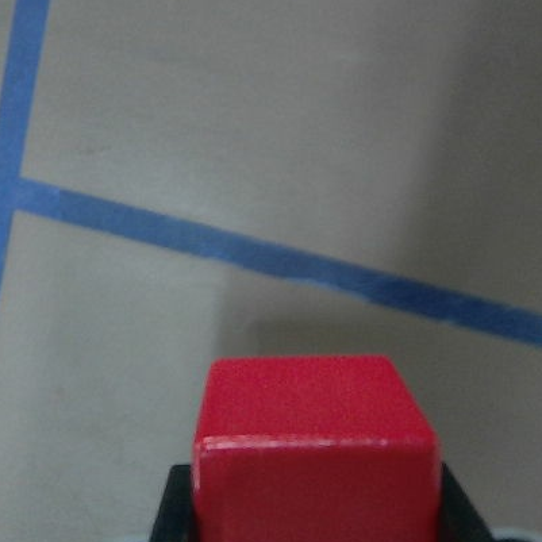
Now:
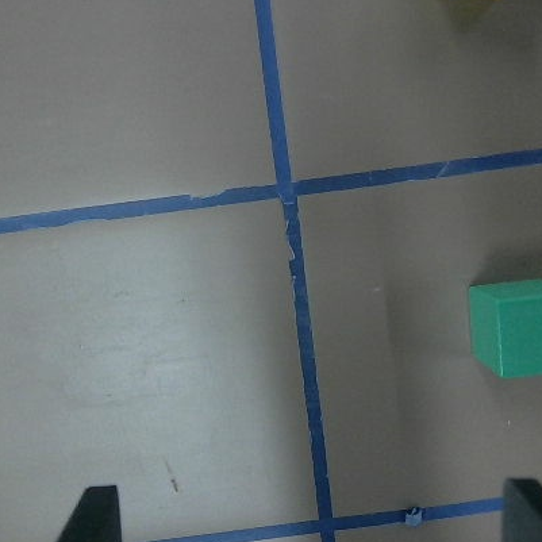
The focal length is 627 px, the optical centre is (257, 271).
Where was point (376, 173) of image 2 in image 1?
out of view
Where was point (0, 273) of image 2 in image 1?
[117, 319]
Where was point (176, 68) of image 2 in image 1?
out of view
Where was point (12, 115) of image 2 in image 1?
[274, 18]
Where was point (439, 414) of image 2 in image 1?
out of view
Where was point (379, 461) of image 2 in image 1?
out of view
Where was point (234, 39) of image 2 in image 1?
out of view
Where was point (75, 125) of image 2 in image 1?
[393, 88]
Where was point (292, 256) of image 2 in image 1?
out of view
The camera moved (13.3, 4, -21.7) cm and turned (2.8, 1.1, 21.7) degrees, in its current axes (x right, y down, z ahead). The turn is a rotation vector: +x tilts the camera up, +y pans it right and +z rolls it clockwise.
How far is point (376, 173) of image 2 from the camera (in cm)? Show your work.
Same point in image 1: out of view, so can't triangulate
Depth by eye ≈ 41.1 cm
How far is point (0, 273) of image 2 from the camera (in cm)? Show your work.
Same point in image 1: (117, 319)
Lens distortion: small
Corrected for the turn = (117, 319) rotated by (-2.8, -1.1, -21.7) degrees = (137, 401)
Shift in x = 137 − 0 = 137 px
Pixels from centre = 137 − 257 = -120 px
Depth = (focal length × move right − pixels from centre × move ahead) ÷ shift = (627 × 13.3 − (-120) × (-21.7)) ÷ 137 = (8339.1 − 2604) ÷ 137 = 5735.1 ÷ 137 = 41.9 cm
